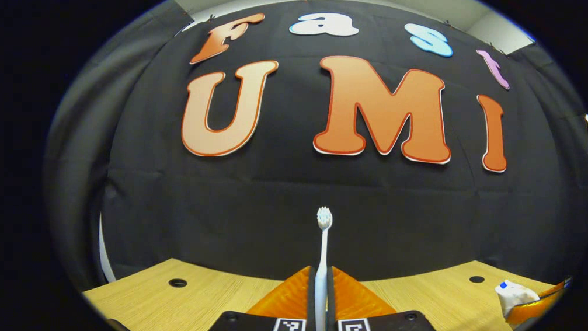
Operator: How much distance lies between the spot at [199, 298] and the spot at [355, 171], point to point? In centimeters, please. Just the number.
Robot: 54.8
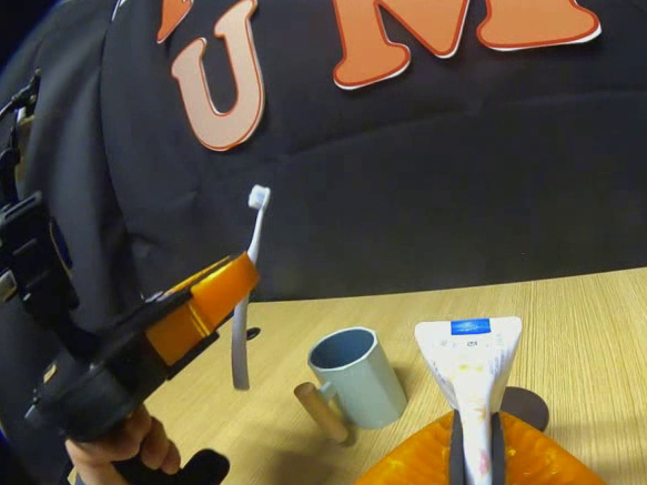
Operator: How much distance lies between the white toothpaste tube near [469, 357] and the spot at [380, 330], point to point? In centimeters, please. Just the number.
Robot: 36.2
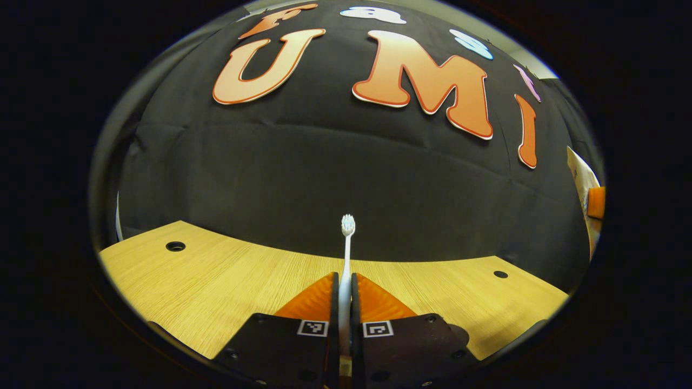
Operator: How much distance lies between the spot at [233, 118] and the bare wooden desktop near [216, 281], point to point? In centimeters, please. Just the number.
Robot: 41.6
